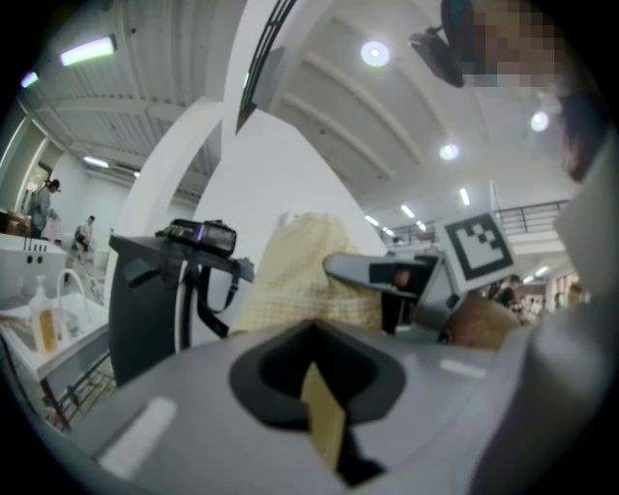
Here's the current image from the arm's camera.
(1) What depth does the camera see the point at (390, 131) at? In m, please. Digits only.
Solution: 3.77
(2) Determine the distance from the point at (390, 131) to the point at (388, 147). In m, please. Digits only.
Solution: 0.68
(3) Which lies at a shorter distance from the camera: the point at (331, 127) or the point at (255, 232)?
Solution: point at (255, 232)
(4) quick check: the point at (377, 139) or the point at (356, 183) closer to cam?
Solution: point at (377, 139)
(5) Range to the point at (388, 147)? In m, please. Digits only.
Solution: 4.39
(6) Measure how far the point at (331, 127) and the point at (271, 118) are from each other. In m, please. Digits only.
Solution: 2.81
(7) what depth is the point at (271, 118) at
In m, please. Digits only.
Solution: 2.11
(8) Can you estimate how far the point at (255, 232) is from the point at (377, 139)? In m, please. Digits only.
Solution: 5.34
